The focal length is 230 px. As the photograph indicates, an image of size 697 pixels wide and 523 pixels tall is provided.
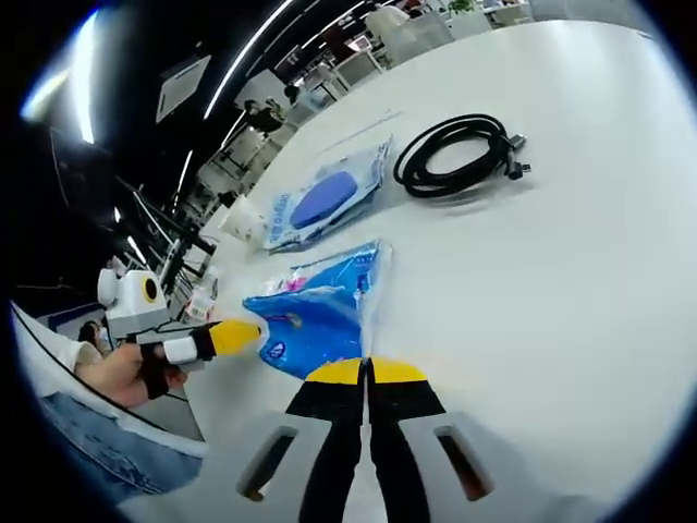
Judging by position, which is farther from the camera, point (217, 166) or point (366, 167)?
point (217, 166)

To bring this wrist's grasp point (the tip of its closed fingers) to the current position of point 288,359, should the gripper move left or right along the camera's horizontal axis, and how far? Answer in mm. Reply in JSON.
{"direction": "left", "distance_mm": 73}

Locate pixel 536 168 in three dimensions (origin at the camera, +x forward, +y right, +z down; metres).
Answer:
(0.122, 0.125, -0.061)

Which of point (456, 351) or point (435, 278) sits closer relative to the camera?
point (456, 351)

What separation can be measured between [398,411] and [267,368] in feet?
0.559

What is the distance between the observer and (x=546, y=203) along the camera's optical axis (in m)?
0.107

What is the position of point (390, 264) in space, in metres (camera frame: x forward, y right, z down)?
(0.166, 0.021, 0.008)

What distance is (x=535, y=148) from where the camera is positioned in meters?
0.129

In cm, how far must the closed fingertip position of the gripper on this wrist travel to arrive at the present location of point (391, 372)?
3.6

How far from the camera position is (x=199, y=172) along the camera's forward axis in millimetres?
4353

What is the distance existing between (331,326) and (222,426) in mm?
216

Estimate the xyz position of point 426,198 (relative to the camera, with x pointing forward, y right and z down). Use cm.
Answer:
(17.9, 5.3, -4.5)

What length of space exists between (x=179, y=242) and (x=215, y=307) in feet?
1.321

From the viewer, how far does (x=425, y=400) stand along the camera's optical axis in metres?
0.070

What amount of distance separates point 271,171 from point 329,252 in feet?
2.270

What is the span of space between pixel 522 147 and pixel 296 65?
3.837 m

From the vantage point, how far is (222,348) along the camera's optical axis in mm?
163

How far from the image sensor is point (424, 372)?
0.107 metres

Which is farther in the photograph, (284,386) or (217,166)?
(217,166)

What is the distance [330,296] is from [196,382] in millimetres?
377

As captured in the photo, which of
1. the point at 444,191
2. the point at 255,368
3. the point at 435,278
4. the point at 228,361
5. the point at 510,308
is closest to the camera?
the point at 510,308

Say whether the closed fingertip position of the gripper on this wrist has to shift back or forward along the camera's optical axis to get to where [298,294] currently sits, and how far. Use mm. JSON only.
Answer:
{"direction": "forward", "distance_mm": 37}

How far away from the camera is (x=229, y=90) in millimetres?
3558

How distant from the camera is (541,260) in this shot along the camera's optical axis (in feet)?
0.313

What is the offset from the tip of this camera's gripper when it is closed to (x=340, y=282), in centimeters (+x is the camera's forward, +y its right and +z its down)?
(3.5, -2.7, -3.5)

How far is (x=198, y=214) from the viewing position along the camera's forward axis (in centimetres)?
464.4

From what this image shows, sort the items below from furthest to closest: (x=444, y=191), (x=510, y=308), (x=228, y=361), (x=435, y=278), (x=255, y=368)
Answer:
(x=228, y=361)
(x=255, y=368)
(x=444, y=191)
(x=435, y=278)
(x=510, y=308)
